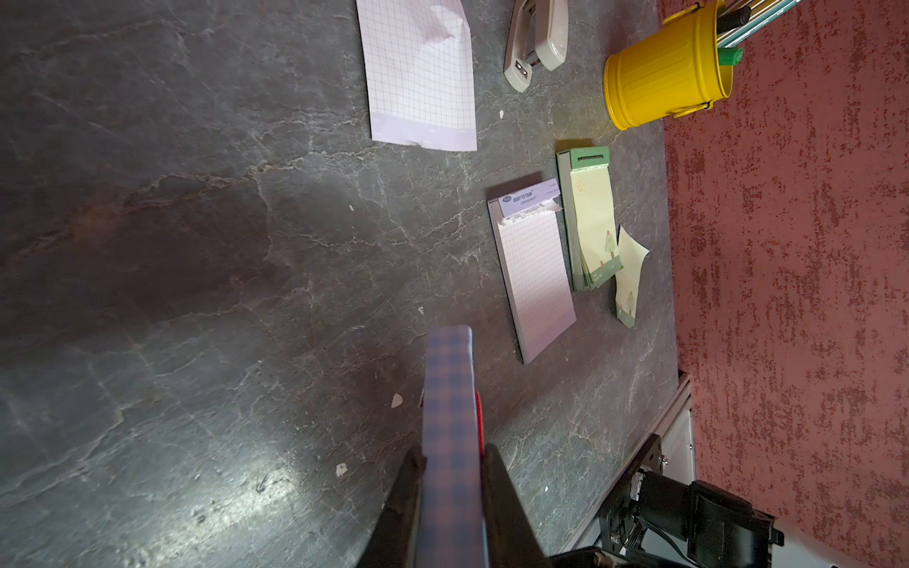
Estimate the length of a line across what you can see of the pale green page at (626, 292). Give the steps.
Physical size ≈ 11.8 cm
Endpoints: (622, 322), (634, 240)
Size in the image = √((634 - 622)² + (322 - 240)²) = 83 px
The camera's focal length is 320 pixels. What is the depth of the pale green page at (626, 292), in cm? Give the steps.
Distance = focal length · physical size / size in the image = 320 · 11.8 / 83 = 45.5 cm
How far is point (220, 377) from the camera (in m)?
0.153
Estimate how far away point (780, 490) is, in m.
0.587
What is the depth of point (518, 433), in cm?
29.8
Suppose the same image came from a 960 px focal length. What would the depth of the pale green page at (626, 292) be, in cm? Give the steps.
Distance = focal length · physical size / size in the image = 960 · 11.8 / 83 = 136.5 cm
